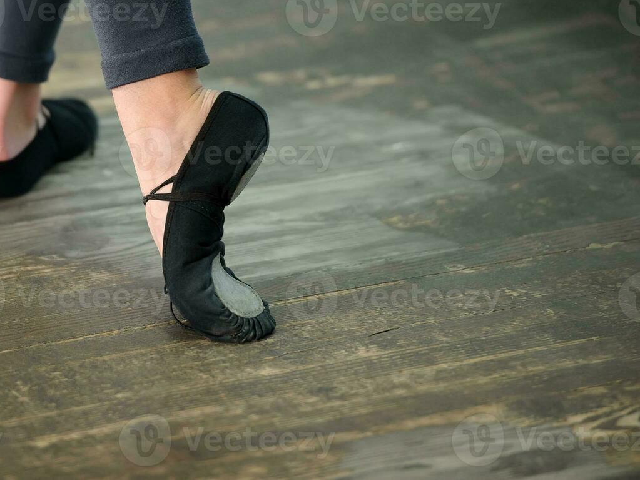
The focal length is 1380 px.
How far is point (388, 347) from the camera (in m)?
1.148
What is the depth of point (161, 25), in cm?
108.5
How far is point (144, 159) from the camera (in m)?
1.138
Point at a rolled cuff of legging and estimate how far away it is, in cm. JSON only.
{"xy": [154, 61], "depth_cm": 109.4}
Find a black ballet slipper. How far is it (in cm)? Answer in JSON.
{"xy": [203, 224], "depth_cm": 112.8}
